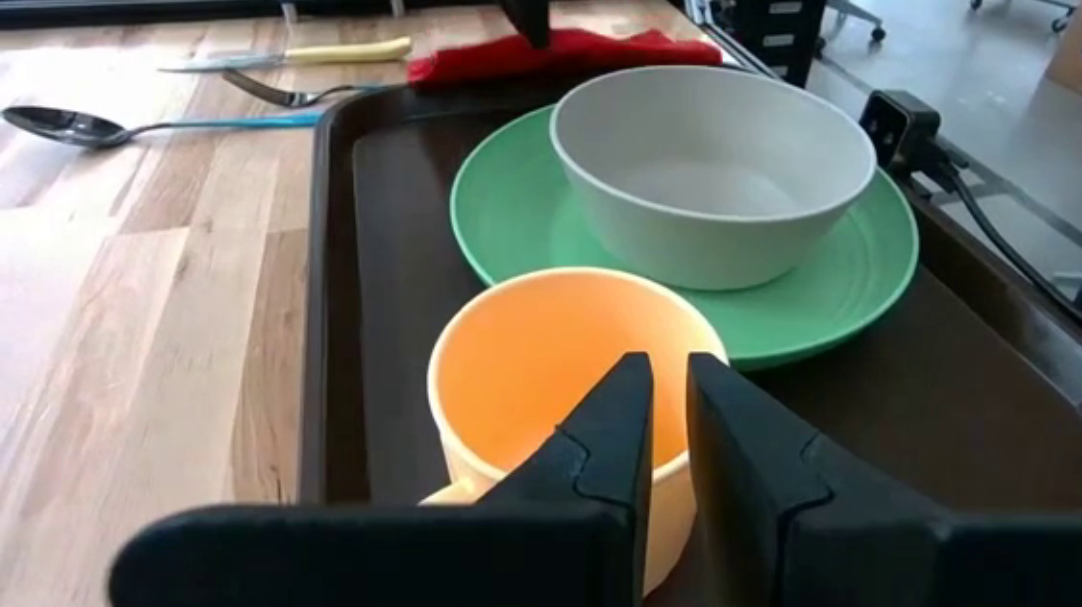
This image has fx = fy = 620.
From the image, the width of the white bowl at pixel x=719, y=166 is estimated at 6.0 inches.
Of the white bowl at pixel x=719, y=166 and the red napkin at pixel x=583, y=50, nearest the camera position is the white bowl.
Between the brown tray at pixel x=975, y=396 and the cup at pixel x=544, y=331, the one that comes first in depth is the cup.
